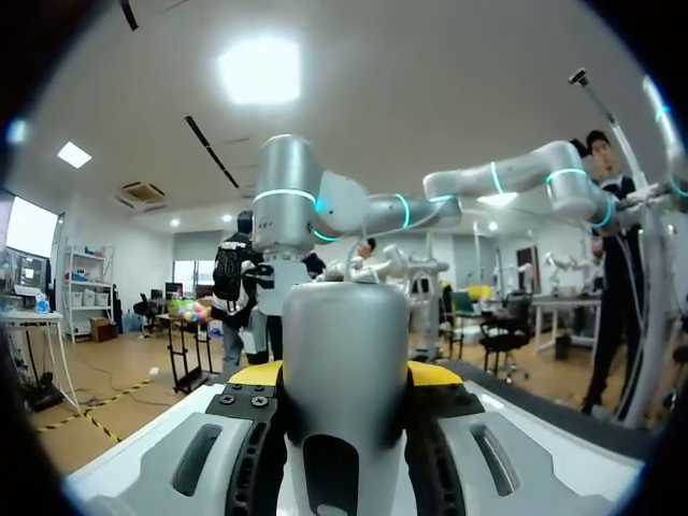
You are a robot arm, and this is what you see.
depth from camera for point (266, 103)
Around 1.623 metres.
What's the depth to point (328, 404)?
Around 0.068 metres.
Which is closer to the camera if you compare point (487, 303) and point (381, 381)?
Point (381, 381).
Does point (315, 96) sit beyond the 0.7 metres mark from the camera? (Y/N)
Y.
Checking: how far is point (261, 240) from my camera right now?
Around 0.293 metres.
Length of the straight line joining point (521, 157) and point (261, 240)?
Around 0.619 metres.
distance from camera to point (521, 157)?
Around 0.407 metres.
